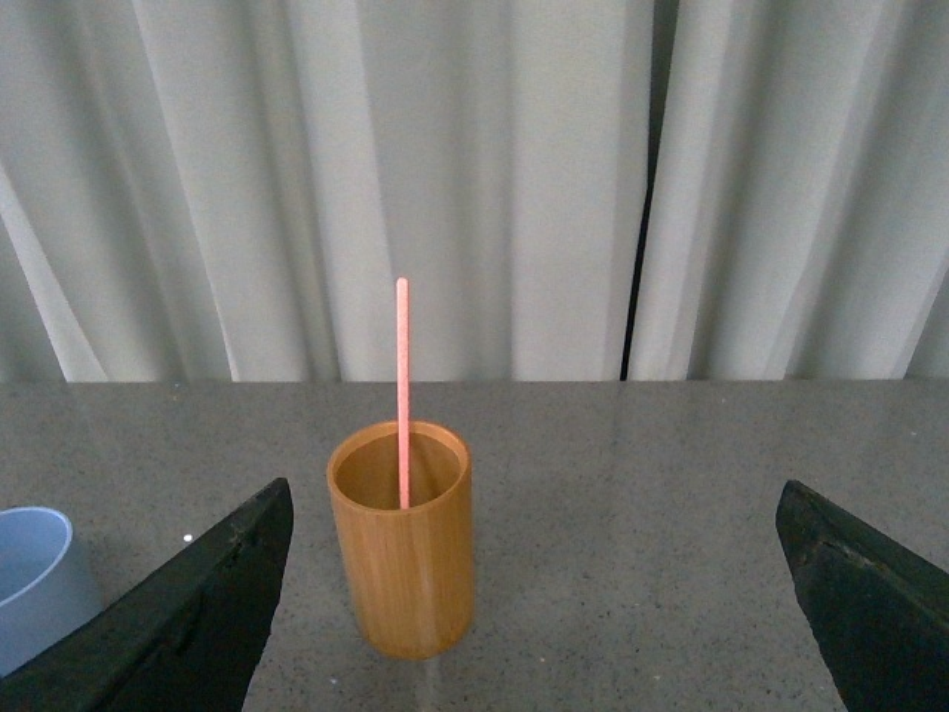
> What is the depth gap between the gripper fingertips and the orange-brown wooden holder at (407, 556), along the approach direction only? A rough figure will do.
approx. 0.15 metres
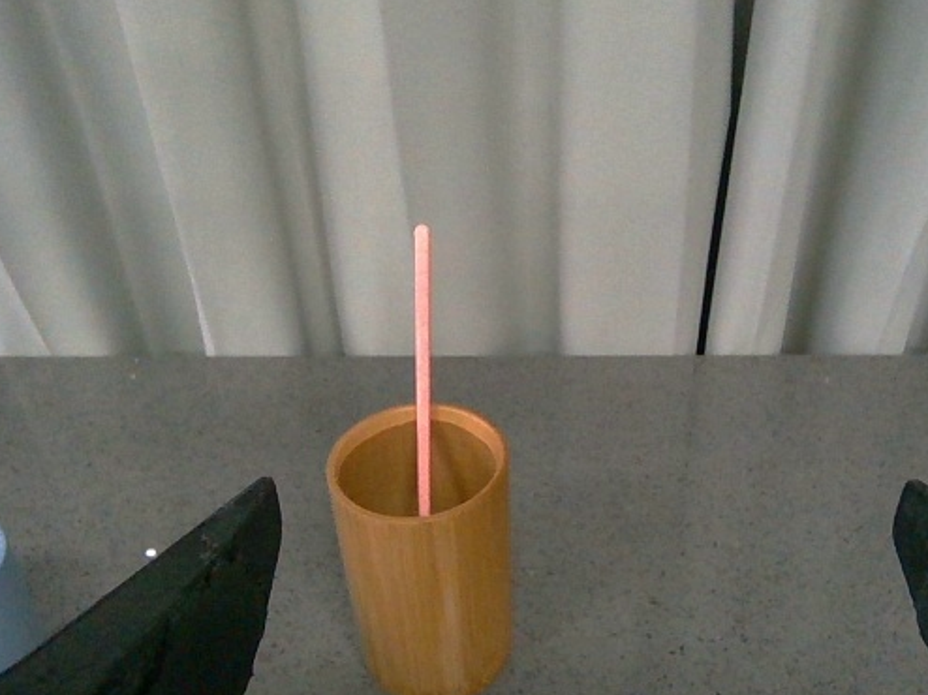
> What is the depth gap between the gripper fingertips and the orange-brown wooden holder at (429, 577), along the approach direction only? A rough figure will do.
approx. 0.15 metres
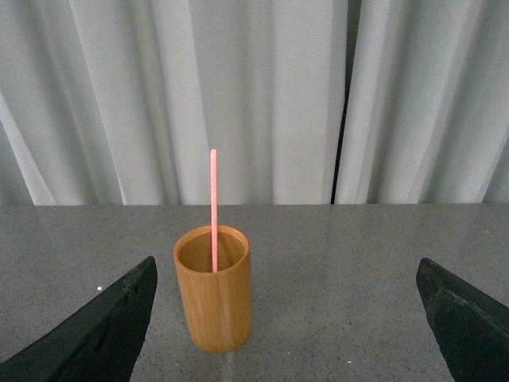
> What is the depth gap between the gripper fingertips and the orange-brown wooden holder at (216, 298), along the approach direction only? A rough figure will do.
approx. 0.15 metres
